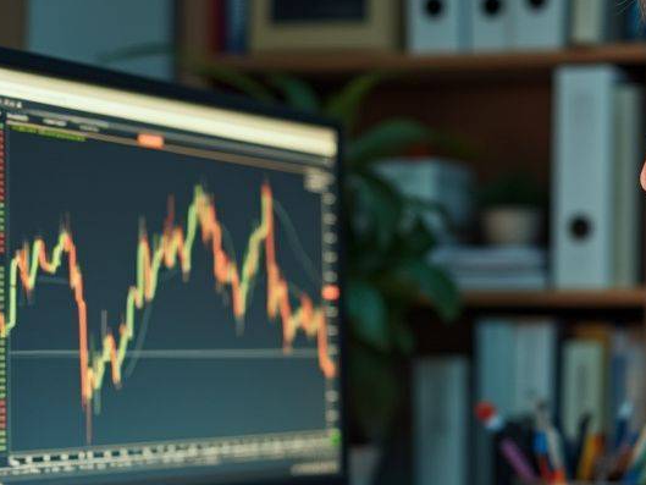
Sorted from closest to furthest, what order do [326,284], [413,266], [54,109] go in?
[54,109]
[326,284]
[413,266]

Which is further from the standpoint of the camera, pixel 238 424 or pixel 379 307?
pixel 379 307

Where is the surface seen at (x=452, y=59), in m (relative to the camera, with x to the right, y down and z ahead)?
(0.17, -0.25, 2.06)

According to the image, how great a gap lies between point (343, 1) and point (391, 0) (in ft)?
0.22

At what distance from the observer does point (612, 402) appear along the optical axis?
2.00 metres

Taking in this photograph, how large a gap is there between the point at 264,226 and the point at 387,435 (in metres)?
0.69

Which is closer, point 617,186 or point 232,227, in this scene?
point 232,227

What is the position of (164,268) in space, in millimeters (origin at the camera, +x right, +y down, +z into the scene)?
(-144, 24, 1413)

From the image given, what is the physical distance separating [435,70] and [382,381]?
18.3 inches

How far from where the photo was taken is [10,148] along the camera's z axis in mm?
1279

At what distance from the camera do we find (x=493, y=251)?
2040 millimetres

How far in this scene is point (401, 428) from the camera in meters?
2.20

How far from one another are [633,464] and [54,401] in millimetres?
714

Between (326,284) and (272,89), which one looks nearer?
(326,284)

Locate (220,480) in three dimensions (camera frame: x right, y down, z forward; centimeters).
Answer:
(-10, 23, 146)

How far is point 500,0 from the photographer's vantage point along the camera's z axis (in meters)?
2.05

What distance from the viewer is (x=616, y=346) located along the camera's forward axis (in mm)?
2003

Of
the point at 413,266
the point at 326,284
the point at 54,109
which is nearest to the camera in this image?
the point at 54,109

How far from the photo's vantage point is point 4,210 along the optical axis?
127 cm

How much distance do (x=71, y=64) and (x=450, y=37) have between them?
0.85 meters

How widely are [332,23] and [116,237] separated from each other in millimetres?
837

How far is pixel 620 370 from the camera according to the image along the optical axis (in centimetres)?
200

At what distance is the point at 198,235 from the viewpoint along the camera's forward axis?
4.76ft
